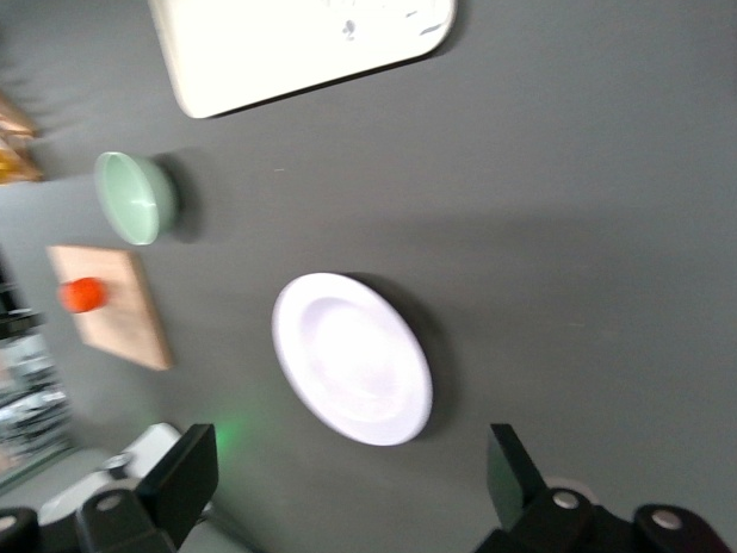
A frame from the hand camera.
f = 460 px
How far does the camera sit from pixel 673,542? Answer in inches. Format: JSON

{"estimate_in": 3.5}

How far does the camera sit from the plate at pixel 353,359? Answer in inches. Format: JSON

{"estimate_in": 21.9}

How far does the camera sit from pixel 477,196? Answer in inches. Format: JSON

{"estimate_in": 15.9}

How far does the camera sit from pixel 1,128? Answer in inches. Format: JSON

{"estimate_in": 35.8}

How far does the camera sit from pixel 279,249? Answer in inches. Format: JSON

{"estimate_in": 22.9}

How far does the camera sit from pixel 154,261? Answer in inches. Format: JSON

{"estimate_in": 30.8}

